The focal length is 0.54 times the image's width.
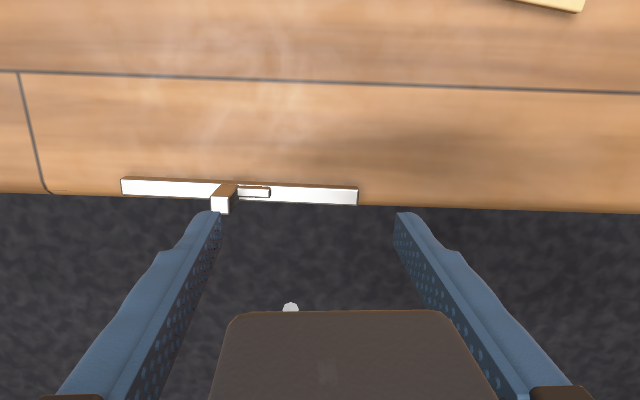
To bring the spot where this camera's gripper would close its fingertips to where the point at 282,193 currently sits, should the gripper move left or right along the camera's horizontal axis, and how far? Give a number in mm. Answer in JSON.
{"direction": "left", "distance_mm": 23}

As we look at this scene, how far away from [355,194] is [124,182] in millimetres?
173

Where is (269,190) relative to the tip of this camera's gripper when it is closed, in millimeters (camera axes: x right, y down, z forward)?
(-32, -20, 92)

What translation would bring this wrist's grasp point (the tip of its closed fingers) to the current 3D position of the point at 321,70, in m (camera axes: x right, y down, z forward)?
(0.006, -0.104, 0.079)

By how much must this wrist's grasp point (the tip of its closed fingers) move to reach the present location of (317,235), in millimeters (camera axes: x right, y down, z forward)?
(-3, 97, 930)

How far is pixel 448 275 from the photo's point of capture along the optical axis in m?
0.117

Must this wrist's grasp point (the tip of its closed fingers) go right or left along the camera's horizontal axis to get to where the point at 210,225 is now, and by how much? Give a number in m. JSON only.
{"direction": "left", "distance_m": 0.040}

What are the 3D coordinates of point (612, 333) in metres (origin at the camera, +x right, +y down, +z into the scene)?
(0.997, 0.455, 1.207)

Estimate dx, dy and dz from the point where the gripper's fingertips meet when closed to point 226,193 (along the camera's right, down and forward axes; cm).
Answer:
(-5.9, -1.8, 7.3)

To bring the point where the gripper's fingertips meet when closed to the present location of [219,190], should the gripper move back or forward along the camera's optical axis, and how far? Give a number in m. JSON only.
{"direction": "forward", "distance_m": 0.079}

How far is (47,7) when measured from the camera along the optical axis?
0.236m

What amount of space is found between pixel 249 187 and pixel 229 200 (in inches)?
1.03

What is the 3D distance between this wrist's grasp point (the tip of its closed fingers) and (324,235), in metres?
0.935

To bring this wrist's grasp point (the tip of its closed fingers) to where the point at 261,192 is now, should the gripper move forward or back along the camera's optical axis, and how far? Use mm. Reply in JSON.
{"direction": "forward", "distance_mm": 92}

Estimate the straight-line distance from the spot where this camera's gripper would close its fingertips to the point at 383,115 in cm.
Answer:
12.7

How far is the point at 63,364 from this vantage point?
1.268 metres

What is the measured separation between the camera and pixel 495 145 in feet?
0.865

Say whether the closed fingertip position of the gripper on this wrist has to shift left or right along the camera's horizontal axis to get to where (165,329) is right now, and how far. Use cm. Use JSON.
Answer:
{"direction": "left", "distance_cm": 3.6}

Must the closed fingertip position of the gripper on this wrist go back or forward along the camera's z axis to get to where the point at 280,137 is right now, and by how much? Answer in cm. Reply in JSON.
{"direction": "forward", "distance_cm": 9.5}
